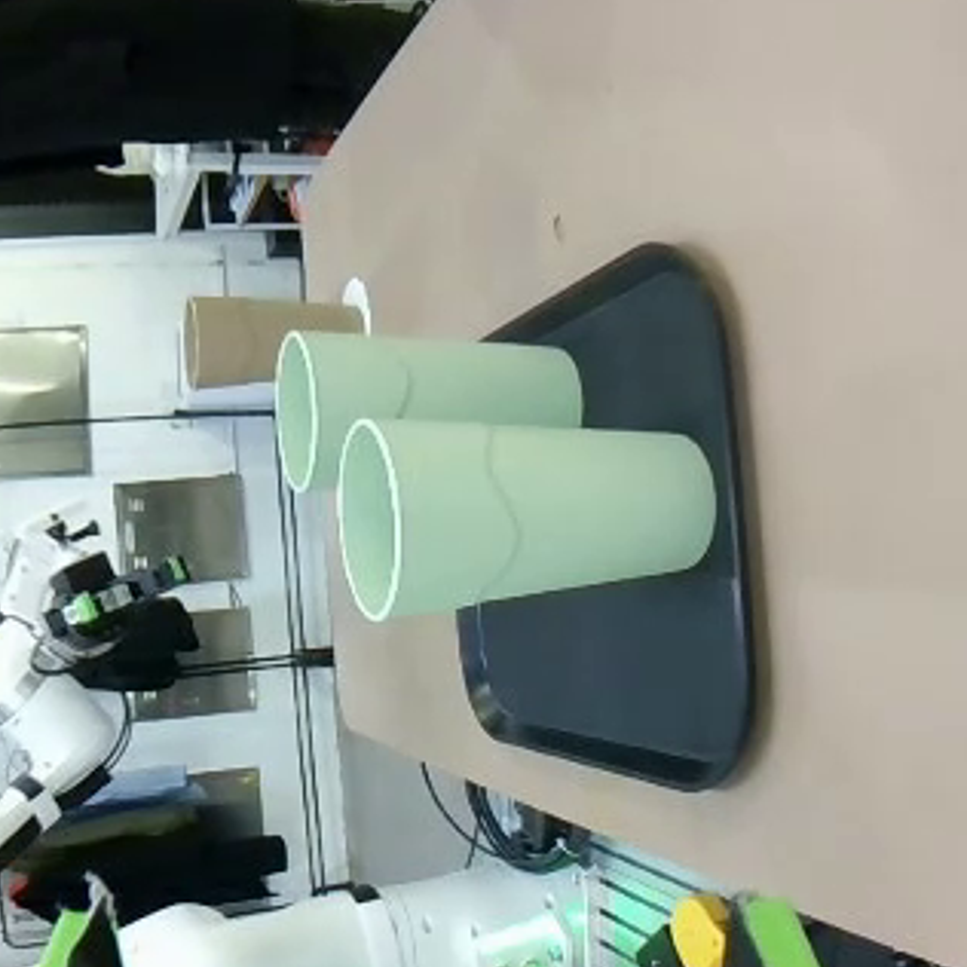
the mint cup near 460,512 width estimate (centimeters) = 7
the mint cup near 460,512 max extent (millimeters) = 172
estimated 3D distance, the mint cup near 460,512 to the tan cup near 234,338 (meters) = 0.56
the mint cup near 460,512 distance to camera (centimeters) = 45
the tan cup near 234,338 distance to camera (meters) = 0.94
